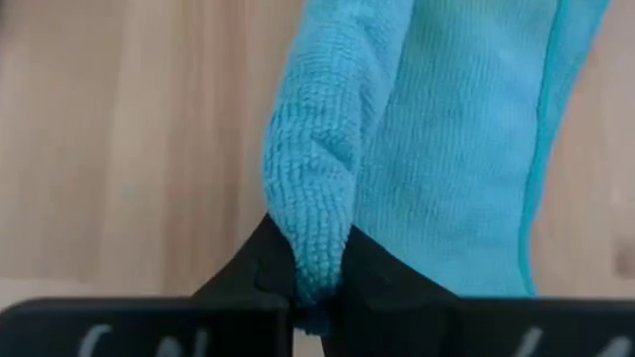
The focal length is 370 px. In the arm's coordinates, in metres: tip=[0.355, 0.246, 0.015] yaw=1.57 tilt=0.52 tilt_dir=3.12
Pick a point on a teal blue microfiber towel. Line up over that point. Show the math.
Teal blue microfiber towel: at (448, 25)
Where the gripper would land: (301, 215)
Error right in the picture: about 0.053 m
Error up in the picture: about 0.067 m
Picture right, in the arm's axes = (cos(yaw), sin(yaw)) = (cos(1.57), sin(1.57)) = (0.001, 1.000)
Picture up, in the arm's axes = (-sin(yaw), cos(yaw)) = (-1.000, 0.001)
Move = error right * picture right + error up * picture up = 0.053 * (0.001, 1.000) + 0.067 * (-1.000, 0.001) = (-0.067, 0.053) m
Target = tip + move = (0.355, 0.246) + (-0.067, 0.053) = (0.288, 0.299) m
Length of the move = sqrt((-0.067)^2 + 0.053^2) = 0.085 m
Already lined up (within 0.02 m)? 0.085 >= 0.02, so no
